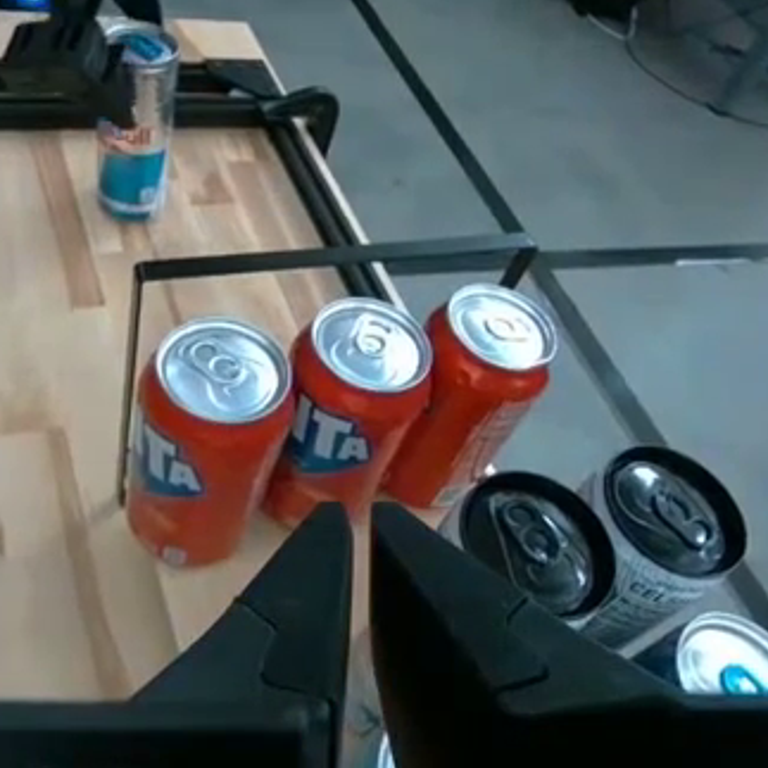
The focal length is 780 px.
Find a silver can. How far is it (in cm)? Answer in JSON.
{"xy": [664, 507], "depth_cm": 27.4}
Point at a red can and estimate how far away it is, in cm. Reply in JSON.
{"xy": [215, 381], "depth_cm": 30.5}
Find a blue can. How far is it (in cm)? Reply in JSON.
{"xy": [136, 146], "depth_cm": 53.8}
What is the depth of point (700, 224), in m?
2.381
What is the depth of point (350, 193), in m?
2.085
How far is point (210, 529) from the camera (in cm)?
35.3
